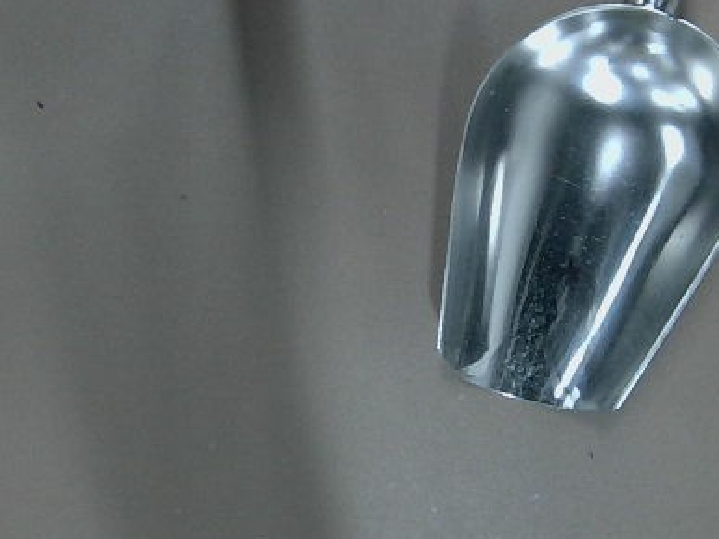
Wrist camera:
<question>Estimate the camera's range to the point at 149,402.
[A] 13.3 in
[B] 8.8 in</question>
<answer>A</answer>
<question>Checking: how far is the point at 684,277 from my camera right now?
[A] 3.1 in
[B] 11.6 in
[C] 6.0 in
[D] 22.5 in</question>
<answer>B</answer>
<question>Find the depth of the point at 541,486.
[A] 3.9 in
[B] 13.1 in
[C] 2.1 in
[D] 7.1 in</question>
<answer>B</answer>
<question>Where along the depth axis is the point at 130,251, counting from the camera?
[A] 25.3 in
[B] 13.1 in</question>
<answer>B</answer>
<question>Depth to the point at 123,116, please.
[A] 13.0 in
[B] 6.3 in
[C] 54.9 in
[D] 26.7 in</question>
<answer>A</answer>
